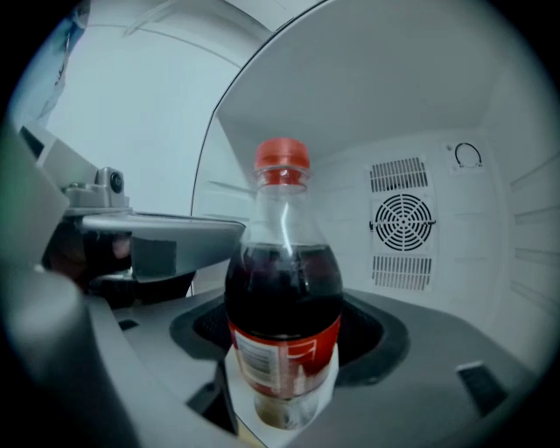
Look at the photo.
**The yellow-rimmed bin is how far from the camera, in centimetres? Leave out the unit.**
no yellow-rimmed bin in view

**please estimate depth for pixel (297, 116)
Answer in centimetres. Leave out the unit.**
15.3

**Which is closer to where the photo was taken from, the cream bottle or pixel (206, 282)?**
cream bottle not found

**How far away does the bottle sit from the point where this was shot, in centimetres? Leave out the unit.**
7.1

